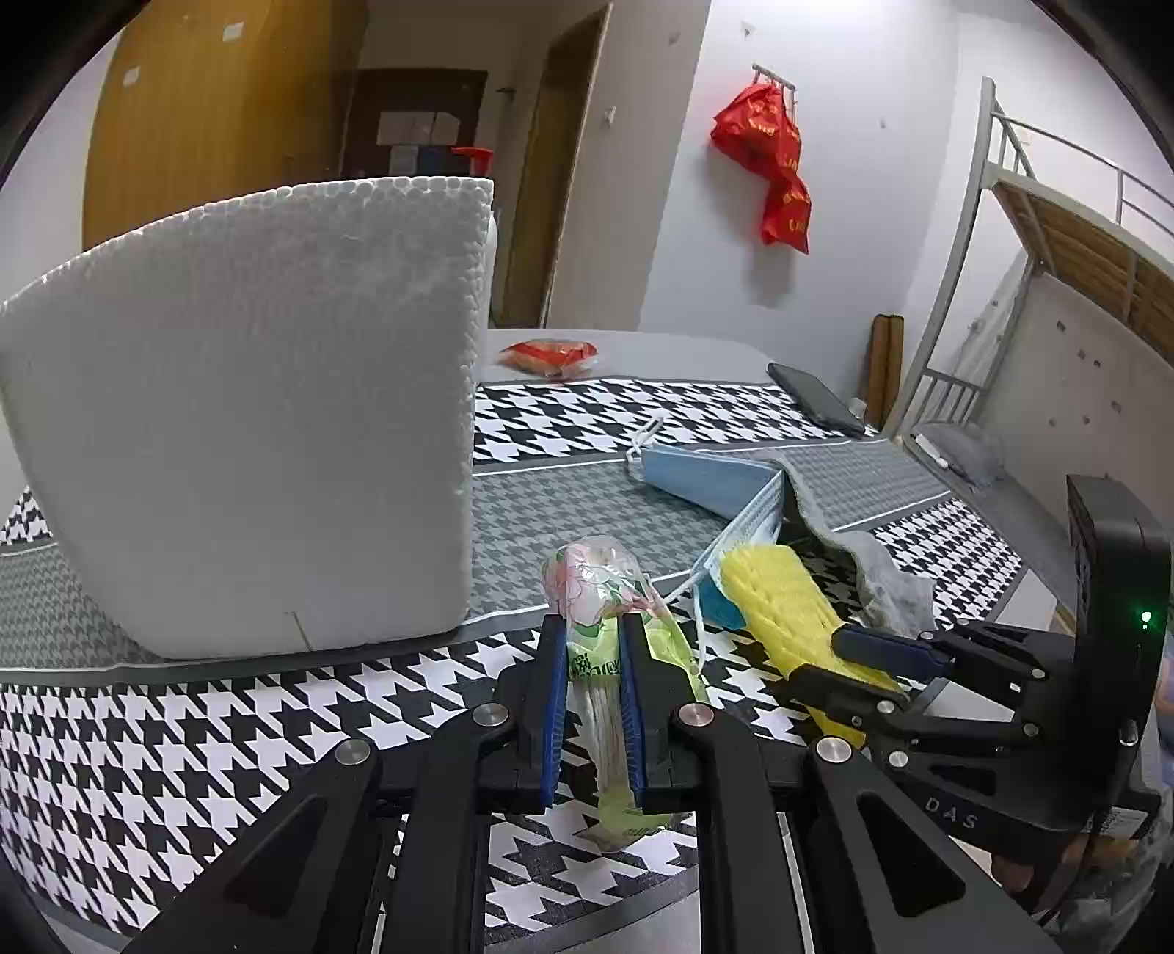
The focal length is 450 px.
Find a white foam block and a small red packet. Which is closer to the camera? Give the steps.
White foam block: pixel (238, 392), depth ≈ 8.5 cm
Small red packet: pixel (556, 359), depth ≈ 38.8 cm
Compare the depths: 8.5 < 38.8
Answer: white foam block
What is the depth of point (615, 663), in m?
0.113
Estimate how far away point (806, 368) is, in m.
1.811
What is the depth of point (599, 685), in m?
0.112
